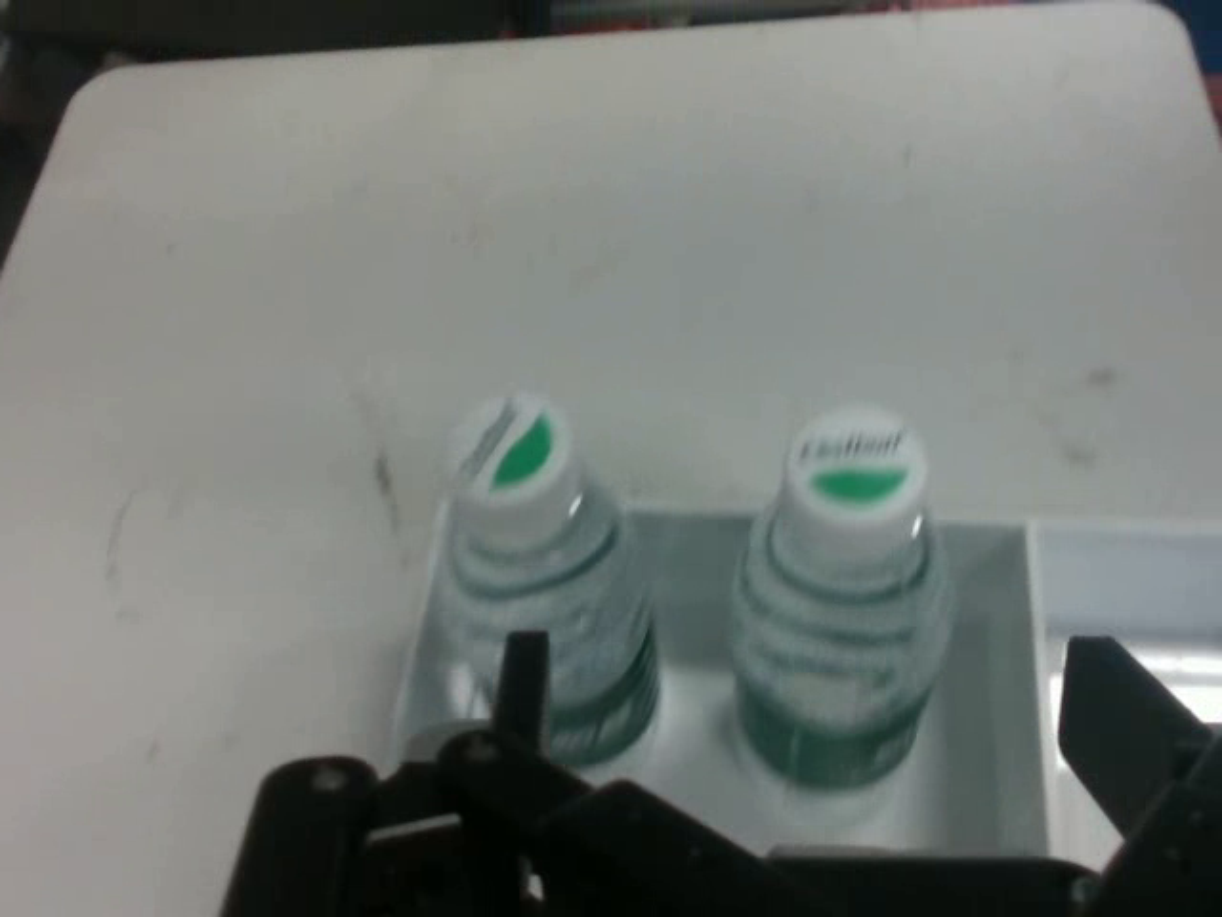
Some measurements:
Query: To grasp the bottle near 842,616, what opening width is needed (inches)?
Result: around 2.3 inches
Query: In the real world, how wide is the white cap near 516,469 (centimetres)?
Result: around 3.0 centimetres
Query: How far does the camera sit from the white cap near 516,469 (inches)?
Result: around 10.5 inches
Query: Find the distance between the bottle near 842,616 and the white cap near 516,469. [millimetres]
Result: around 92 millimetres
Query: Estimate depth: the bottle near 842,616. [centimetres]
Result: around 29.1 centimetres
